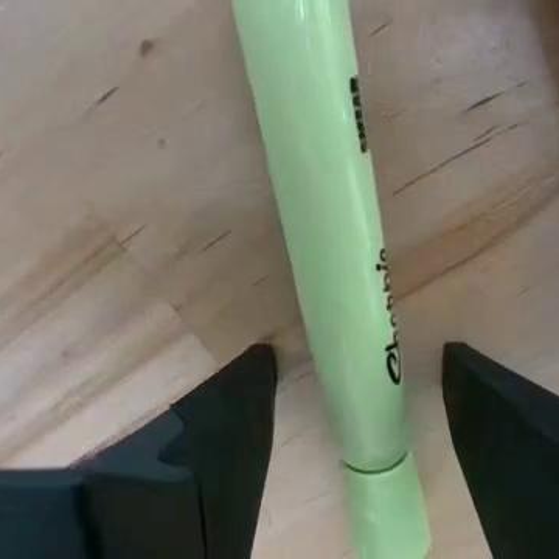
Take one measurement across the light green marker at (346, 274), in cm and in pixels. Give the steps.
Actual size ≈ 1.5 cm
Endpoints: (296, 286), (387, 266)
Size in the image = √((387 - 296)² + (286 - 266)²) = 93 px
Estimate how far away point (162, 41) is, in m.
0.075
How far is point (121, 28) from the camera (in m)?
0.077
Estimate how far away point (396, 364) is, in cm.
8.6
